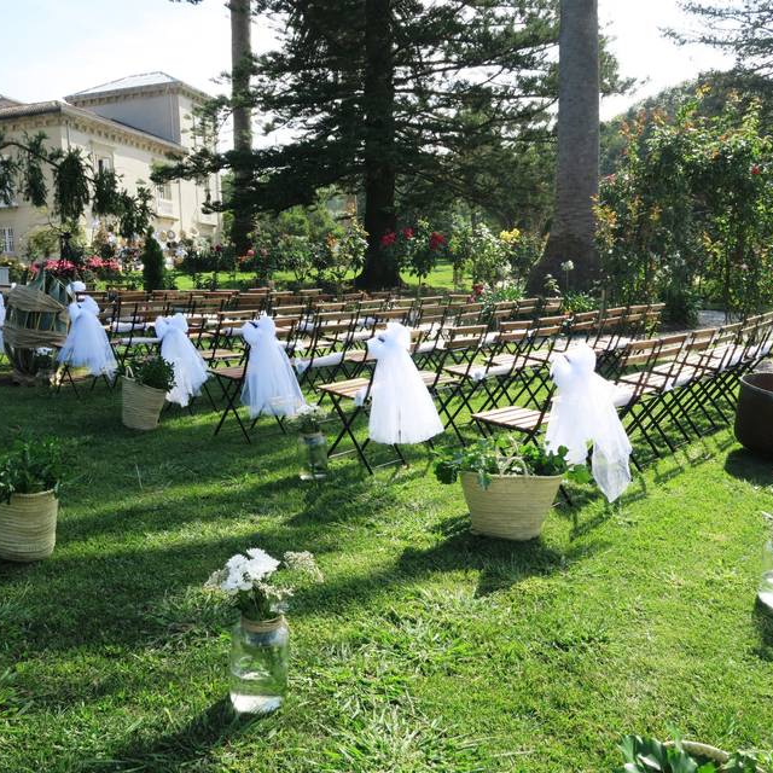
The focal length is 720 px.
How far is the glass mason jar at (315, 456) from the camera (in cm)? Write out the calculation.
Opposite edges: (313, 432), (314, 480)
Real span ~ 34.7 cm
Apparent span = sqrt((314 - 313)**2 + (480 - 432)**2) = 48 px
Distance = focal length * real span / apparent span = 720 * 34.7 / 48 = 520.5 cm
